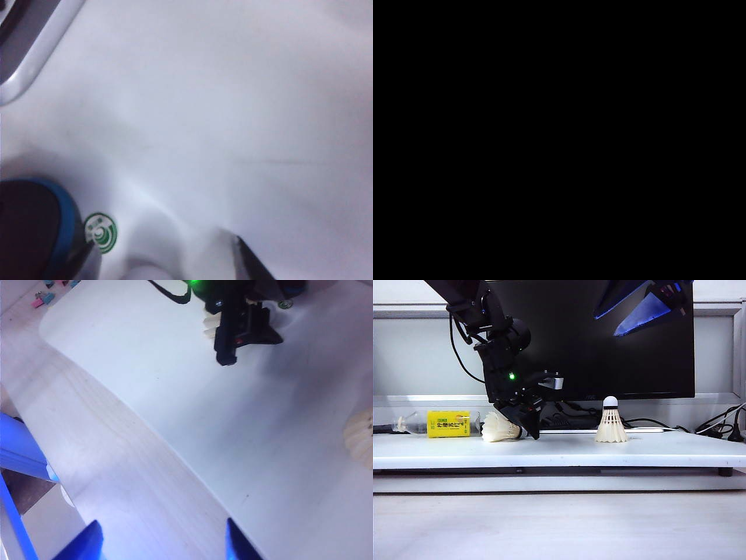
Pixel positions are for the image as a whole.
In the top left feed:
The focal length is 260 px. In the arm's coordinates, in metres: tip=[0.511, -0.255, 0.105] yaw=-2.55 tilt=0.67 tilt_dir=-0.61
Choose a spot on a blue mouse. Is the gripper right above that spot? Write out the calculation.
Blue mouse: pixel (35, 234)
Where the gripper would land: (179, 236)
Error right in the picture ≈ -0.046 m
Error up in the picture ≈ 0.003 m
Picture right, in the arm's axes = (cos(yaw), sin(yaw)) = (cos(-2.55), sin(-2.55)) = (-0.830, -0.558)
Picture up, in the arm's axes = (-sin(yaw), cos(yaw)) = (0.558, -0.830)
Move = error right * picture right + error up * picture up = -0.046 * (-0.830, -0.558) + 0.003 * (0.558, -0.830) = (0.040, 0.023) m
Target = tip + move = (0.511, -0.255) + (0.040, 0.023) = (0.551, -0.232) m
Distance to move = sqrt(0.040^2 + 0.023^2) = 0.046 m
Lined up (within 0.02 m)? 0.046 >= 0.02, so no
